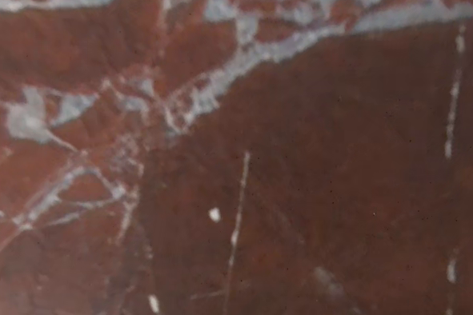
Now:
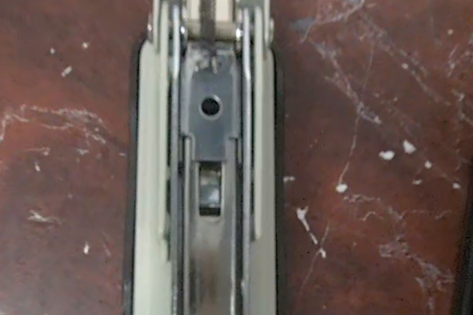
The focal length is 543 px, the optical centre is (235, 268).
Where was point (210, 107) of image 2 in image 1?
out of view
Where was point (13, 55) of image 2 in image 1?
out of view
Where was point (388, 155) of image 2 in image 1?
out of view
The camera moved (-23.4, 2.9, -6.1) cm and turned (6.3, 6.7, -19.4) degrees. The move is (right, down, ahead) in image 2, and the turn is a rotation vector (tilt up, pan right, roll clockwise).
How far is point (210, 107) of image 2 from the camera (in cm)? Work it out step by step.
Match in image 1: out of view, so can't triangulate
Depth ≈ 11.1 cm
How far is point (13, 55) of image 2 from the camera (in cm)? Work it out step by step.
Match in image 1: out of view, so can't triangulate
Depth ≈ 13.4 cm
